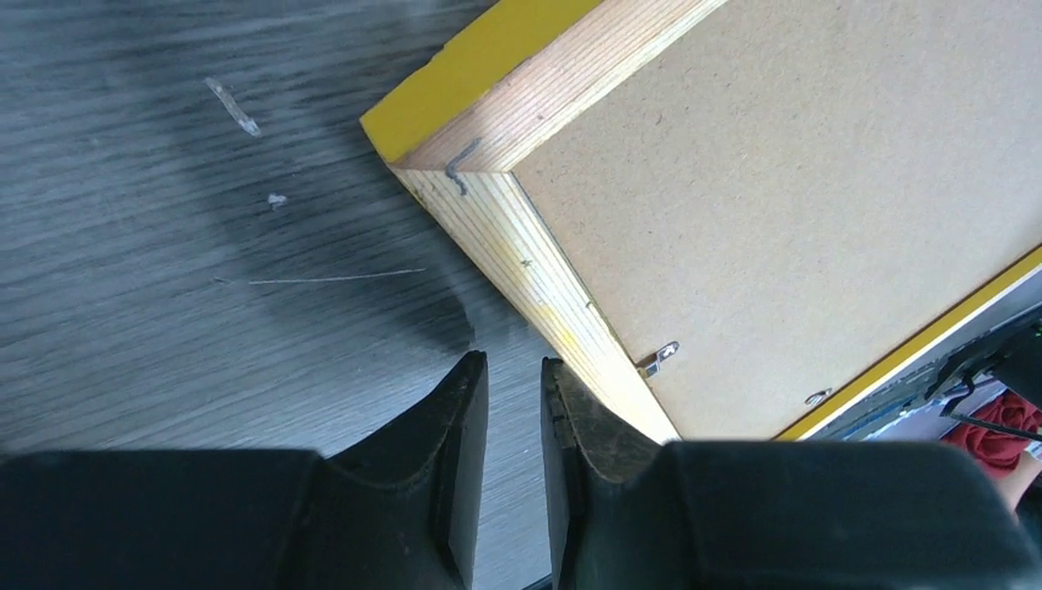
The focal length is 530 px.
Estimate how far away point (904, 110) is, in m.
0.153
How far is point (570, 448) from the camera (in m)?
0.082
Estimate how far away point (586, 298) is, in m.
0.136
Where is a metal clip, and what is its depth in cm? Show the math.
Position in the image: (649, 368)
Edge pixels: (640, 373), (678, 346)
Apparent size = √((678 - 640)² + (373 - 346)²) = 47 px
Actual size ≈ 1.6 cm
Distance from the camera = focal length · actual size / apparent size = 530 · 1.6 / 47 = 18.0 cm
